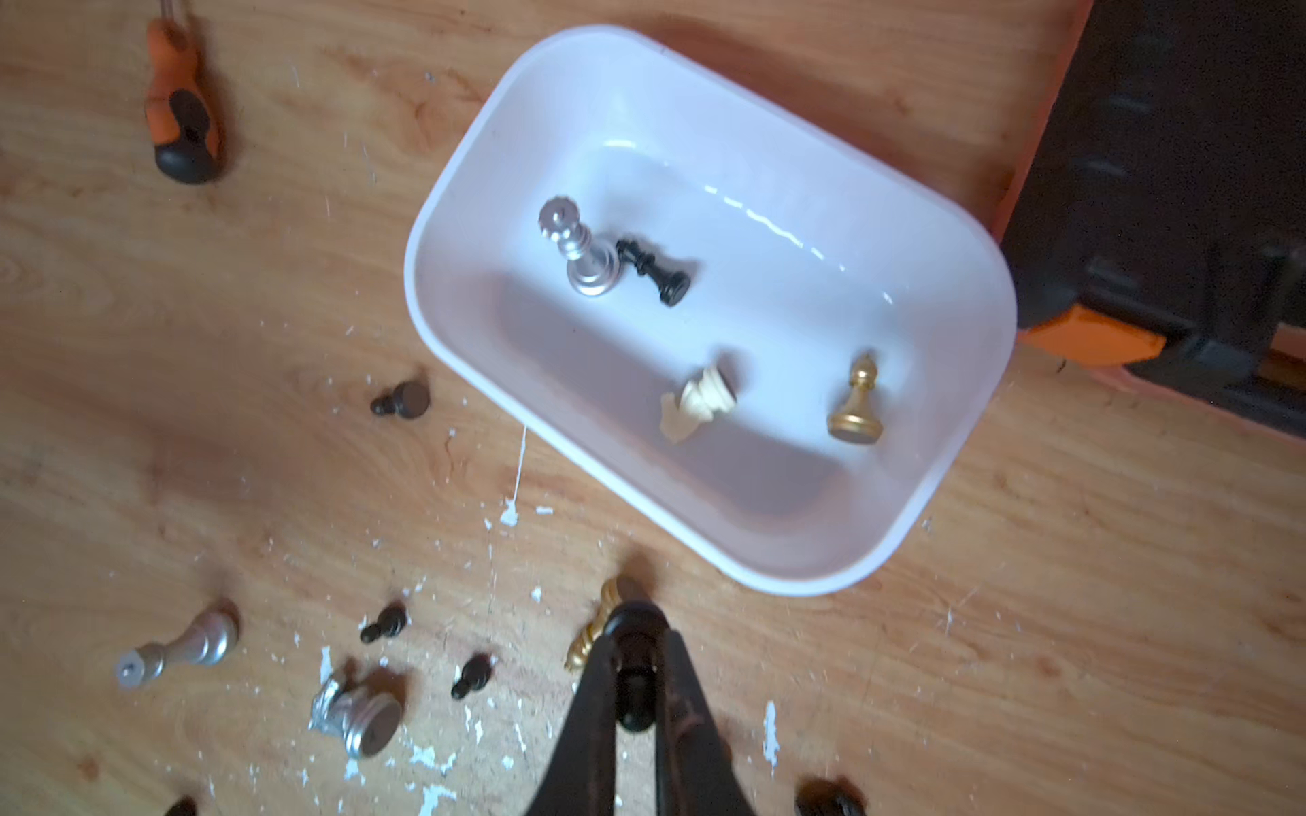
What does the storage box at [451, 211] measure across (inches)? The storage box at [451, 211]: about 6.6 in.
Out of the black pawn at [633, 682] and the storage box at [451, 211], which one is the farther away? The storage box, it's more distant.
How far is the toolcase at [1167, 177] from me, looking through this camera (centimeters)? 18.1 cm or so.
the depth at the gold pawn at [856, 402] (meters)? It's 0.227 m away.
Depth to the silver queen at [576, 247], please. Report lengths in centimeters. It's about 22.1 cm away.
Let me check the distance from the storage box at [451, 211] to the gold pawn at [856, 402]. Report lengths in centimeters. The distance is about 21.8 cm.
